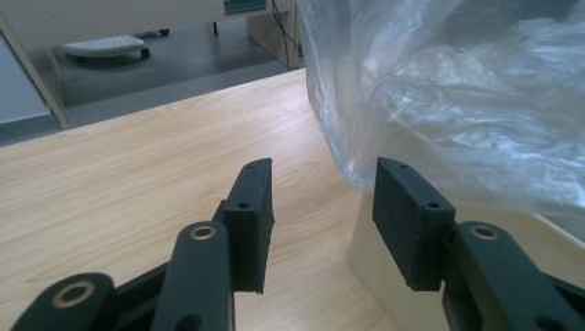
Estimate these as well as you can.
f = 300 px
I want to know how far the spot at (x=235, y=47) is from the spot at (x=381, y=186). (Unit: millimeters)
About 1989 millimeters.
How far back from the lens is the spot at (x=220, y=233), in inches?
About 2.7 inches.
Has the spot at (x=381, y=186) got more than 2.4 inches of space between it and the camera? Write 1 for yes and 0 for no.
1
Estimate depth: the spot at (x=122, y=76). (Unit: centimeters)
About 157.2 centimeters.
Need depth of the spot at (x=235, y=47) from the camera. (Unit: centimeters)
About 189.4 centimeters.
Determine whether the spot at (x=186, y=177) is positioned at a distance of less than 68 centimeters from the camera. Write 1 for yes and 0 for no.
1
